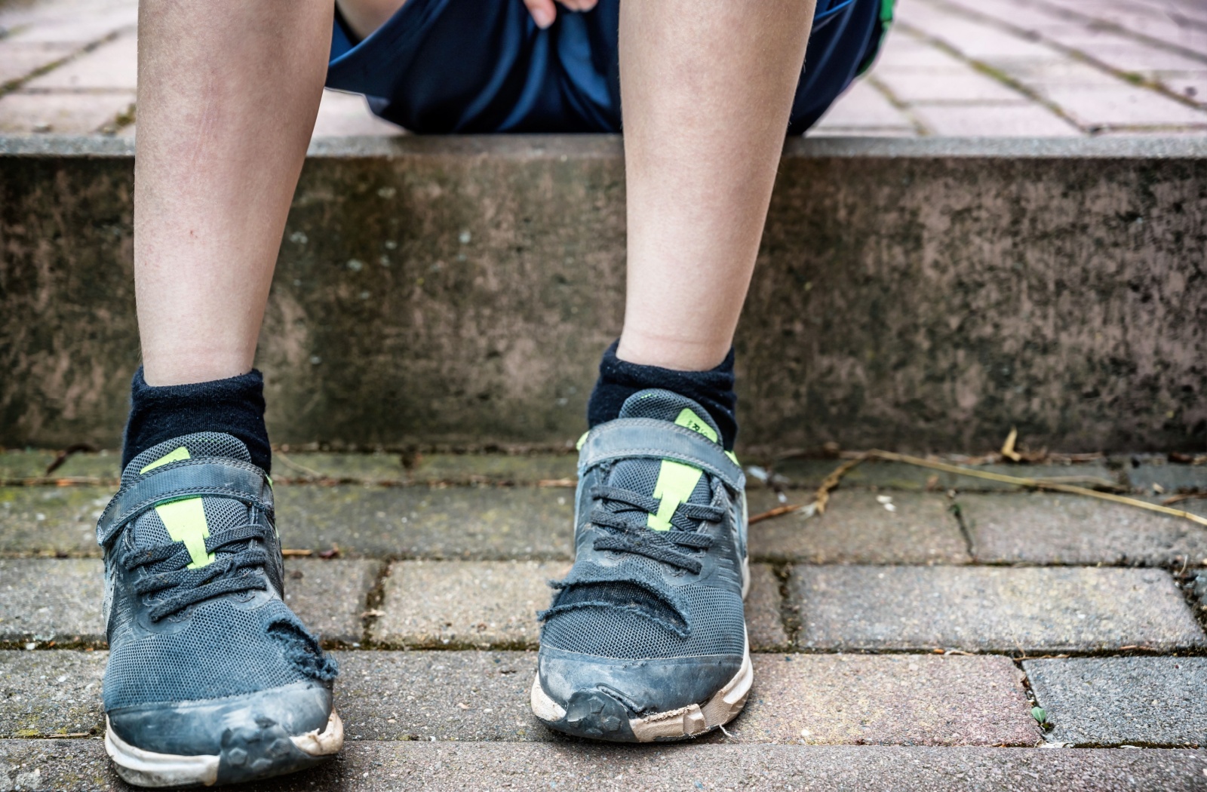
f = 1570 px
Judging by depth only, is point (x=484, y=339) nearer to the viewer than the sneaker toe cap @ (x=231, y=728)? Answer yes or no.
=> no
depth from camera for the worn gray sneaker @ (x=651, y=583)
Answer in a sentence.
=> Measured from the camera, the worn gray sneaker @ (x=651, y=583) is 25.8 inches away.
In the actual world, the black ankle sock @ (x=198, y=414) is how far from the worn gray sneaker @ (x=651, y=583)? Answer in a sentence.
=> The segment joining the black ankle sock @ (x=198, y=414) and the worn gray sneaker @ (x=651, y=583) has a length of 8.1 inches.
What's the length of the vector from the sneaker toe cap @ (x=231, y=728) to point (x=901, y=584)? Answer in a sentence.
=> Point (x=901, y=584) lies at a distance from the sneaker toe cap @ (x=231, y=728) of about 13.0 inches.
